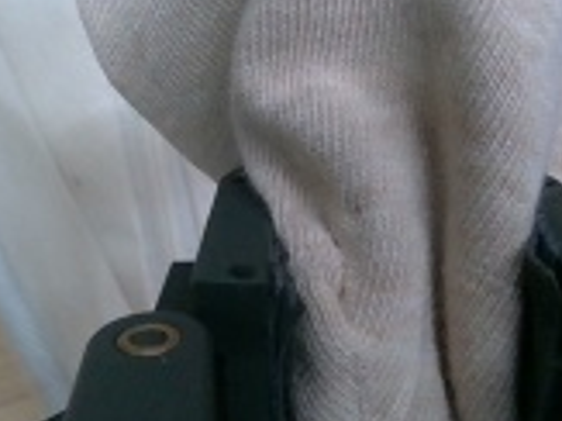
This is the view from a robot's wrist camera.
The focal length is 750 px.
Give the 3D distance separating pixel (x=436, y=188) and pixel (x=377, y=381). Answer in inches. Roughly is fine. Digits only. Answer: 1
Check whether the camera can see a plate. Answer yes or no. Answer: No
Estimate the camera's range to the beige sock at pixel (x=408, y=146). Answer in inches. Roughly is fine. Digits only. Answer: 4
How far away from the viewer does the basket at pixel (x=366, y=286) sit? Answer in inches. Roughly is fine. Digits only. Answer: No basket visible
